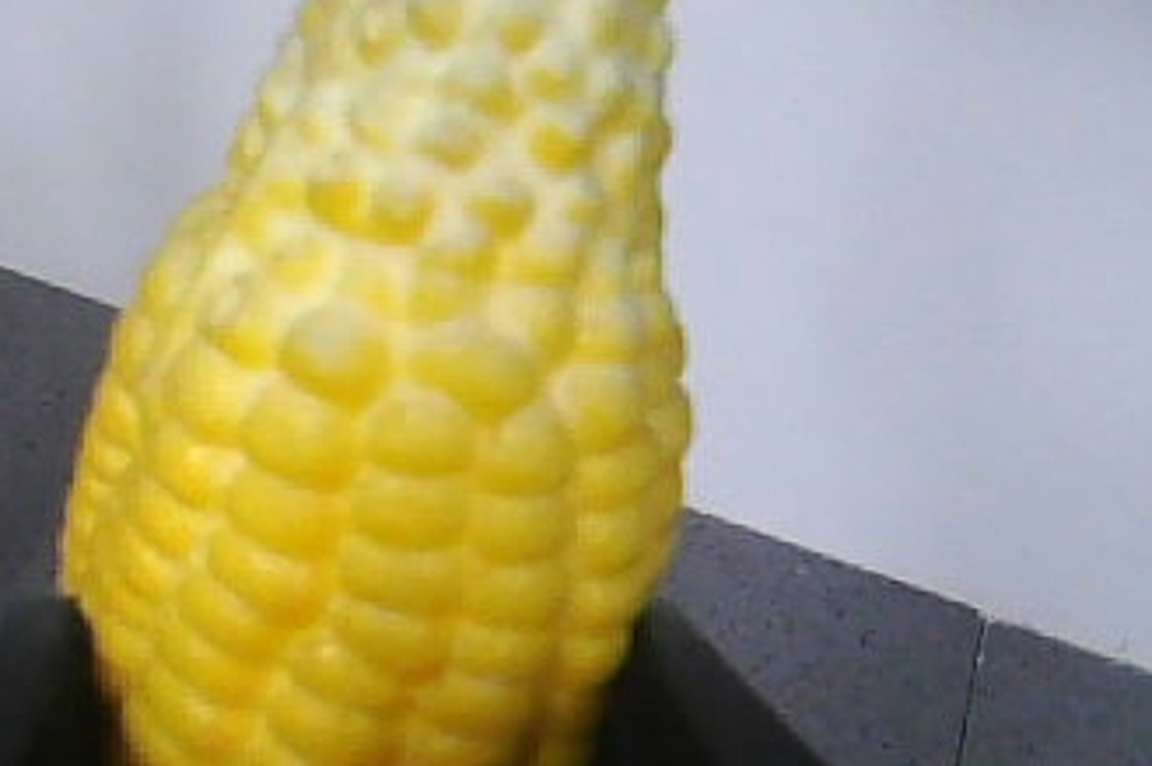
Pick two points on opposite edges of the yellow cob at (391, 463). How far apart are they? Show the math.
Real span ≈ 3.9 cm
Endpoints: (84, 445), (682, 481)
Span in the image = √((682 - 84)² + (481 - 445)²) = 599 px
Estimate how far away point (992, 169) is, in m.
0.53
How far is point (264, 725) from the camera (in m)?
0.10
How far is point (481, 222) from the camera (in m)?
0.10
